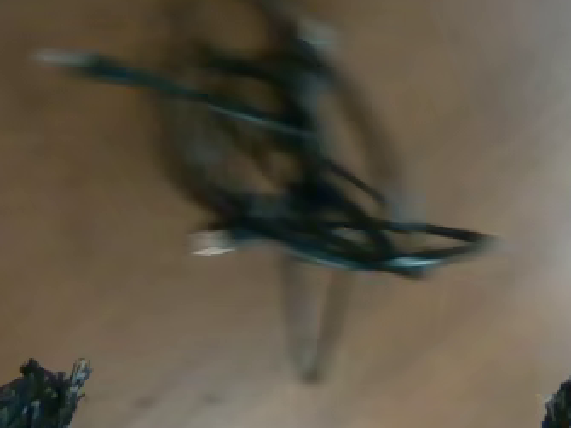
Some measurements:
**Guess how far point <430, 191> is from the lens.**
30.9 cm.

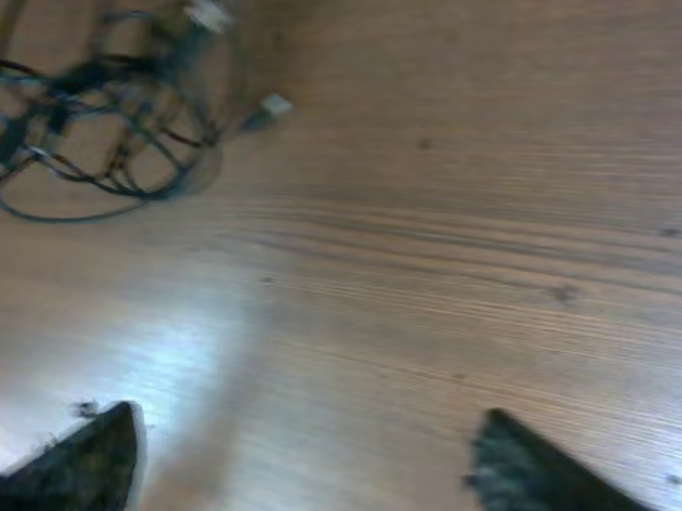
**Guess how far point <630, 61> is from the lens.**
23.8 cm.

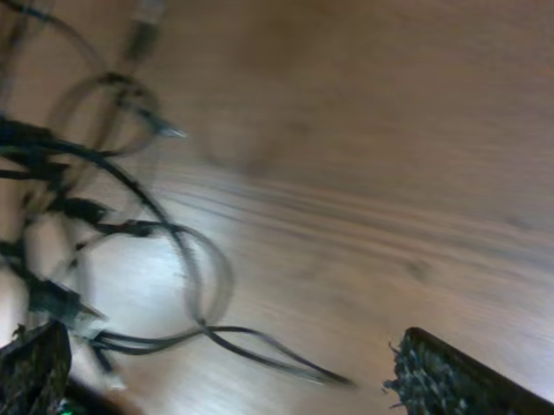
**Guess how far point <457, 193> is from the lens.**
21.5 cm.

